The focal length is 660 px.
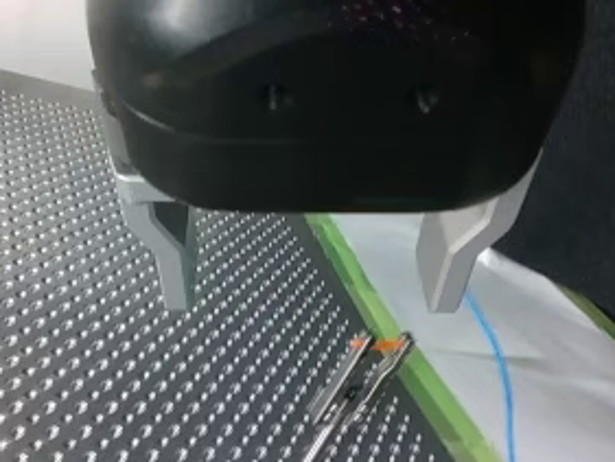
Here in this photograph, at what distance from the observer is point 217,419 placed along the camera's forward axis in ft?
1.521

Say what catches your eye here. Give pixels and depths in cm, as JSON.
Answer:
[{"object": "white sheet", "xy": [589, 417], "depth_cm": 70.0}]

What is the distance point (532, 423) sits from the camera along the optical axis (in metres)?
0.638

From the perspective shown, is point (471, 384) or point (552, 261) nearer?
point (471, 384)

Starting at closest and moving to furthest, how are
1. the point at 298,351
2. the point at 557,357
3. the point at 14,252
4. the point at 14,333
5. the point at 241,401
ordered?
the point at 14,333 < the point at 241,401 < the point at 14,252 < the point at 298,351 < the point at 557,357

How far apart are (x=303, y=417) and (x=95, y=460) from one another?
170 mm

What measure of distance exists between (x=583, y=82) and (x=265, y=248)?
503mm

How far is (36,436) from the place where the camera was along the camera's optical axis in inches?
15.29

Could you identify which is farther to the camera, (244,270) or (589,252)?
(589,252)

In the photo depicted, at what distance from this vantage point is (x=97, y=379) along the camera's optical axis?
1.464 feet

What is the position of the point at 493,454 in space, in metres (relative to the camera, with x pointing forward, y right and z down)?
(0.567, 0.156, 0.189)

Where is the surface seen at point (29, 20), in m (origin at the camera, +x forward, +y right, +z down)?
(1.050, -0.442, -0.334)

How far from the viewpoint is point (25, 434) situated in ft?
1.266

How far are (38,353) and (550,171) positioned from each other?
0.743 meters

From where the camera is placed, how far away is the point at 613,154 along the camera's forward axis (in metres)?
0.913

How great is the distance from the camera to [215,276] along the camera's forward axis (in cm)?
61.5

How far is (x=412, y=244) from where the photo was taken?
88.5 cm

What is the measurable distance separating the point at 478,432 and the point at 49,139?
0.519 m
